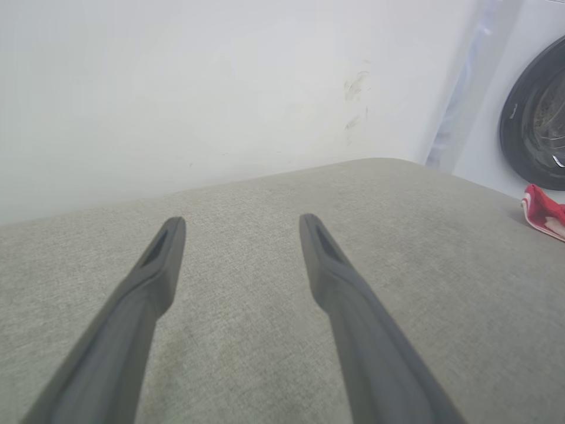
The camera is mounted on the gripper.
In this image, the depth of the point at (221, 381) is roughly 14 centimetres.
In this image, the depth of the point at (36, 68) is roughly 32 centimetres.
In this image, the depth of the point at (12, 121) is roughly 32 centimetres.
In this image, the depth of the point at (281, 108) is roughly 58 centimetres.
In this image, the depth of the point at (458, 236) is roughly 31 centimetres.
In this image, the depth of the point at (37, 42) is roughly 31 centimetres.
